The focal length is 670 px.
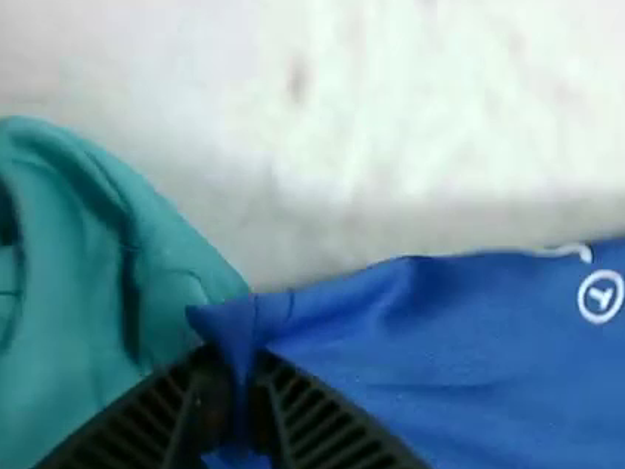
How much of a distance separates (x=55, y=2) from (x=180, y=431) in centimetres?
12.3

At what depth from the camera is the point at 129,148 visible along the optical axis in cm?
17.8

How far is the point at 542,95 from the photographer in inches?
6.78

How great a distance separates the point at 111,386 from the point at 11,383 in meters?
0.022

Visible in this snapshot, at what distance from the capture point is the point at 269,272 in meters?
0.183

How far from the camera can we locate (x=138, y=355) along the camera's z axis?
0.153 meters

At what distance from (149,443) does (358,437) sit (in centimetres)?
3.2

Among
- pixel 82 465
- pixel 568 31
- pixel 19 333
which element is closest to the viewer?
pixel 82 465

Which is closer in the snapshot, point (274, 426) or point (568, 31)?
point (274, 426)

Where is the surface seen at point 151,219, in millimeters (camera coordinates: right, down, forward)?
(-36, -3, 148)

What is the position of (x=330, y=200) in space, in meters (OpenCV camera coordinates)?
(0.005, -0.009, 0.179)

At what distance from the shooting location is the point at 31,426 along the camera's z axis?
13.8cm

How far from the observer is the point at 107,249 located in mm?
155

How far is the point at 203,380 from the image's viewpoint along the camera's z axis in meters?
0.117

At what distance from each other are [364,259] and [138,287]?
0.062 meters

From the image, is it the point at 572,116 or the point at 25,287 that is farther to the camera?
the point at 572,116

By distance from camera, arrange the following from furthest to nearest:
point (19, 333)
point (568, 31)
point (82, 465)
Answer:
point (568, 31)
point (19, 333)
point (82, 465)

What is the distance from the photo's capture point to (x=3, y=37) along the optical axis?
0.174 metres

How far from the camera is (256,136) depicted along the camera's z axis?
0.176 meters

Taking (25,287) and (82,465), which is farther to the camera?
(25,287)

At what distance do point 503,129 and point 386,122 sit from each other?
2.9 centimetres

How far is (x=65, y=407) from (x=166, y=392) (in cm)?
4.1

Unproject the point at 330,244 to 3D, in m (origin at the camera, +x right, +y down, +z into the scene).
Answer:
(0.005, 0.003, 0.181)
